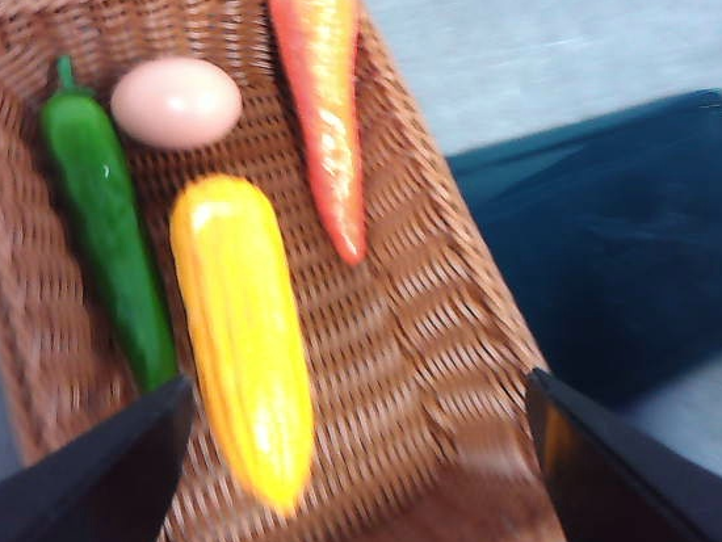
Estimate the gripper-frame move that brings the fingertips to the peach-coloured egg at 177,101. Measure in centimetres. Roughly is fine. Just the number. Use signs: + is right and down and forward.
-9, -4, 18
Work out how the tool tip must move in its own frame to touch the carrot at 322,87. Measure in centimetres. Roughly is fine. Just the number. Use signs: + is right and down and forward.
-2, -4, 19
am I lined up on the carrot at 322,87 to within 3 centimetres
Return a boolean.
false
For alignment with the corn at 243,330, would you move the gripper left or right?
left
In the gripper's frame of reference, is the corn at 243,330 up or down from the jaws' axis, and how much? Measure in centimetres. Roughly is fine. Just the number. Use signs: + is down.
5
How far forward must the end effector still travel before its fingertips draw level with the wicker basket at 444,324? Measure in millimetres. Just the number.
147
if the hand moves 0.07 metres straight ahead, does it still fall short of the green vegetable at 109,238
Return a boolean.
true
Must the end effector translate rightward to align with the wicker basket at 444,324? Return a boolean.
true
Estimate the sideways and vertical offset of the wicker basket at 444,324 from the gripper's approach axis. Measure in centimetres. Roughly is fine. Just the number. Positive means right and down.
4, 6
